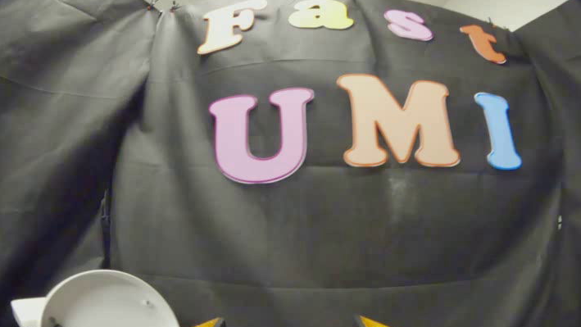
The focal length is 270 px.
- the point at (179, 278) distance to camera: 0.627m
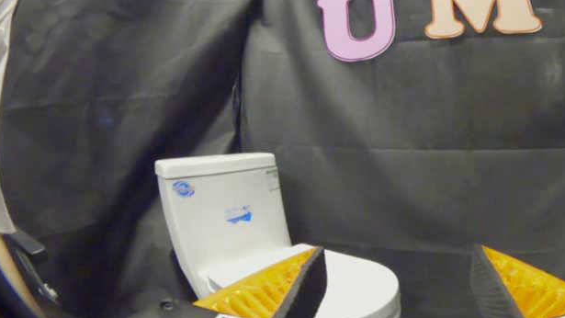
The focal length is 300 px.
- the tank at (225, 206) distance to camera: 0.804m
